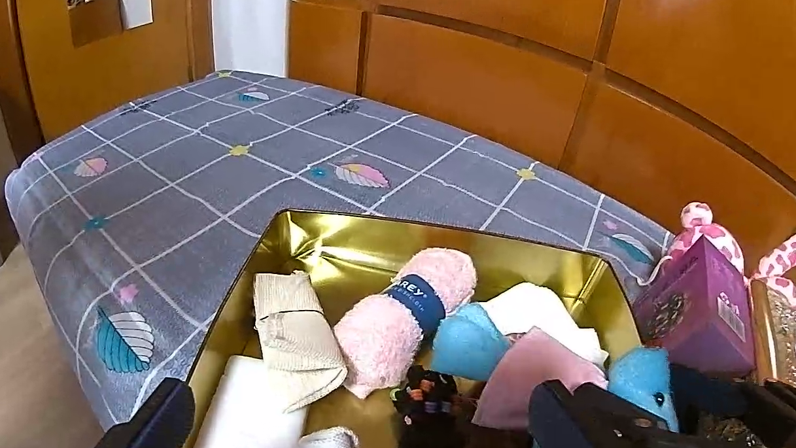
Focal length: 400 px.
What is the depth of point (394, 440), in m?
0.23
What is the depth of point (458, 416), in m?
0.21
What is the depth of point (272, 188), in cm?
42.9
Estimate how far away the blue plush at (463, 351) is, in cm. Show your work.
Actual size ≈ 4.1 cm
Edge pixels: (448, 374), (488, 316)
Apparent size = √((488 - 448)² + (374 - 316)²) = 70 px
Depth = focal length × actual size / apparent size = 400 × 4.1 / 70 = 23.4 cm
